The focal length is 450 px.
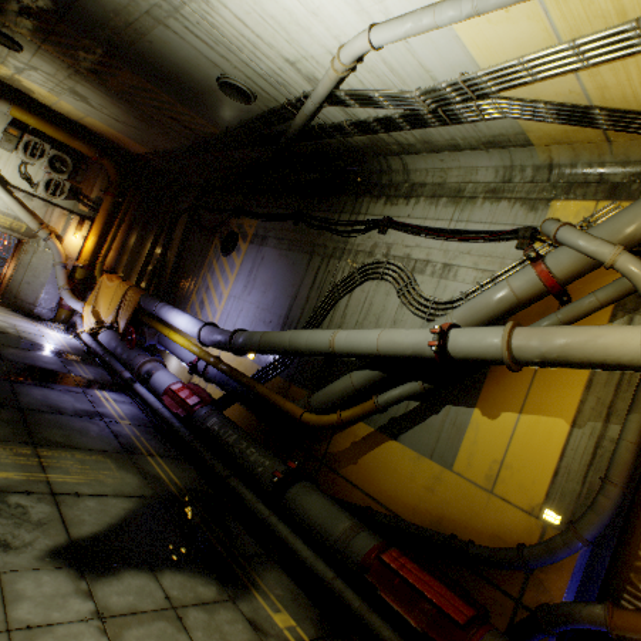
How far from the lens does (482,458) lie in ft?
22.1

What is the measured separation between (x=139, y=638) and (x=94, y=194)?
667 inches

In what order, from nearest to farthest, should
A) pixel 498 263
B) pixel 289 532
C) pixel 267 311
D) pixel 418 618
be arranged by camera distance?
pixel 418 618
pixel 289 532
pixel 498 263
pixel 267 311

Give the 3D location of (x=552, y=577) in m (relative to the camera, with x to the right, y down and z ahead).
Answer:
(2.87, 3.18, 5.74)

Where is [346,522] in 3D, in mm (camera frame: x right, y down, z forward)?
(372, 2960, 6741)

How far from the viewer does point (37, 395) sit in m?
8.98

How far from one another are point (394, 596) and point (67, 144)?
17.4 metres

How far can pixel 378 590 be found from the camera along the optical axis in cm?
571

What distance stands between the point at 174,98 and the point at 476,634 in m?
11.6

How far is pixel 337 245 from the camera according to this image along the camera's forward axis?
10347 mm

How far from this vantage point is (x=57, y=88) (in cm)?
1329

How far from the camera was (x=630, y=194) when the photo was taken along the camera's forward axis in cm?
640

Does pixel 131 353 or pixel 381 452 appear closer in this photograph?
pixel 381 452

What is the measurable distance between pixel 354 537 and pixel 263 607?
1.65 metres

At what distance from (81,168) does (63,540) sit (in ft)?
50.2

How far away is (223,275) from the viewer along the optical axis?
44.3ft

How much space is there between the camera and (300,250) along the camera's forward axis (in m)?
11.2

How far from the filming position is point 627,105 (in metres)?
5.62

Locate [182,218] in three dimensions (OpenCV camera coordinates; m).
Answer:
(-5.15, -3.83, 16.83)

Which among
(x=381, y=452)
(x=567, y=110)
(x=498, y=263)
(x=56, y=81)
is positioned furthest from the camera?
(x=56, y=81)

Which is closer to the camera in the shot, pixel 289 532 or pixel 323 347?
pixel 289 532

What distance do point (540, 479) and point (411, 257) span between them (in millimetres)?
4388

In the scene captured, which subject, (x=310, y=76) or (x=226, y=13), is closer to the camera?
(x=226, y=13)
